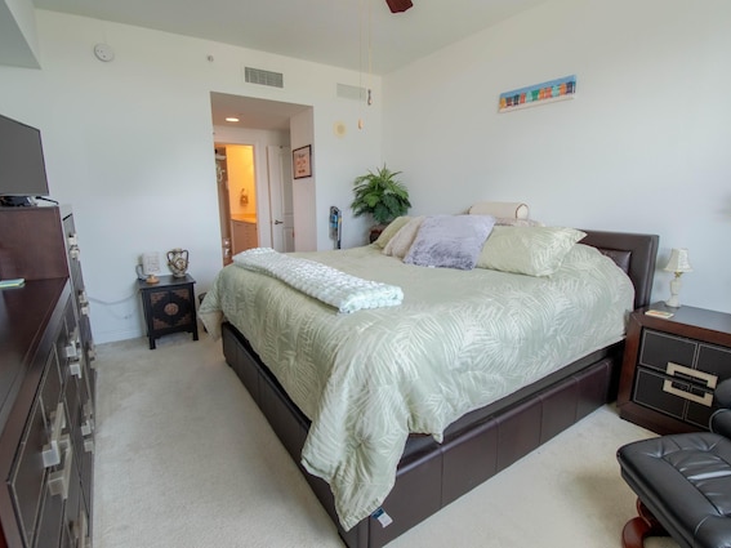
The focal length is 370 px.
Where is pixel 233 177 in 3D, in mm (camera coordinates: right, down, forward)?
(-2590, -1896, 7219)

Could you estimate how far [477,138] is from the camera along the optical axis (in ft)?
11.7

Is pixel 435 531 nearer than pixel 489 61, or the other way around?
pixel 435 531

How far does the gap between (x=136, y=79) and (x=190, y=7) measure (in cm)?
81

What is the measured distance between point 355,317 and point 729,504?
4.42 feet

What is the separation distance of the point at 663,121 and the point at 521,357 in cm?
195

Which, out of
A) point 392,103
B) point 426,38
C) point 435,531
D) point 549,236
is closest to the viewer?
point 435,531

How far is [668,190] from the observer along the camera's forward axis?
97.9 inches

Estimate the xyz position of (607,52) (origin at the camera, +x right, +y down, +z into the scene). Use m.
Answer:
(1.66, -1.53, 2.66)

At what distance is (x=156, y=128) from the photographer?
3.31m

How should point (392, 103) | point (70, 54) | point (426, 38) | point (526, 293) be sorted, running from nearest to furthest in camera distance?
point (526, 293), point (70, 54), point (426, 38), point (392, 103)

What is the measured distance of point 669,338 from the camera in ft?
6.95

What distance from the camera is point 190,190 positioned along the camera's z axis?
11.7 feet

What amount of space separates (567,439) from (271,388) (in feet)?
5.40

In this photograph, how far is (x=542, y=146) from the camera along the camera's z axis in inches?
122

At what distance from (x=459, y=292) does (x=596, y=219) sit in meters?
1.64

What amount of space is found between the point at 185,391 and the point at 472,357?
202 centimetres

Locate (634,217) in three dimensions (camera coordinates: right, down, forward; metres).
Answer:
(1.84, -0.39, 2.66)

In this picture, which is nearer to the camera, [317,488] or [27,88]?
[317,488]

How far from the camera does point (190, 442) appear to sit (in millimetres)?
2022

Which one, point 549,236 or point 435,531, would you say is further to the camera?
point 549,236

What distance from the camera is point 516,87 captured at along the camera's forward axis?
3.22 m

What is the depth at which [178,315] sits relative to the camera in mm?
3291
